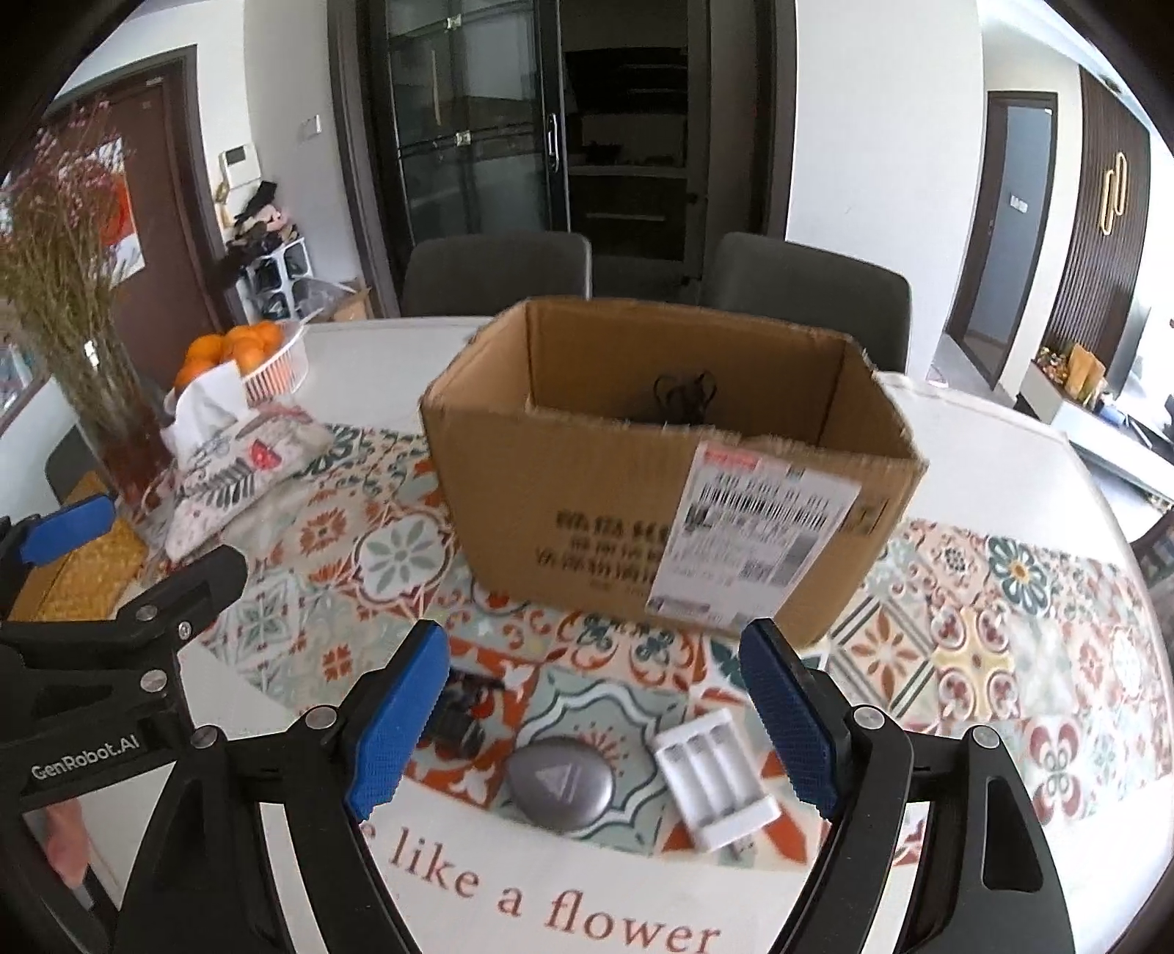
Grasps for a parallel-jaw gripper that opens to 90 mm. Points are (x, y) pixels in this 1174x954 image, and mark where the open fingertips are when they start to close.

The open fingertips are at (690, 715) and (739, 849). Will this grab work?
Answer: Yes

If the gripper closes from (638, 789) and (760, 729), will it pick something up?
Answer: Yes

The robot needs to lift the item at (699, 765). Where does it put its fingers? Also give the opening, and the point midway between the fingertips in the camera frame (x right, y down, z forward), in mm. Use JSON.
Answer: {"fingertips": [[654, 806], [767, 755]], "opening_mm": 71, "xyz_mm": [66, 154, 212]}

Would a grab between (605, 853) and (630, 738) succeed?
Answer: No

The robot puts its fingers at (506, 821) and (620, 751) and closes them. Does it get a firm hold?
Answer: Yes

